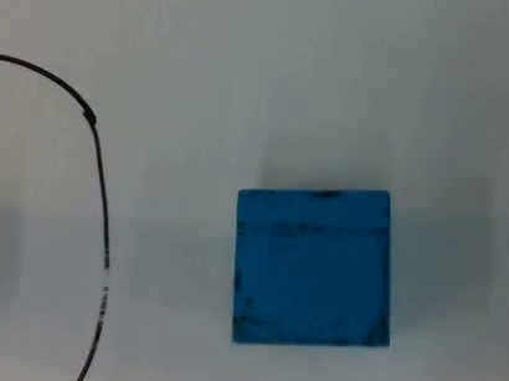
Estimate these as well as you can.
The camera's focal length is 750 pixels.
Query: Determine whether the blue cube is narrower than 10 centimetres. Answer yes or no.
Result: yes
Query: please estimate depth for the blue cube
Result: It's roughly 23.8 centimetres from the lens.
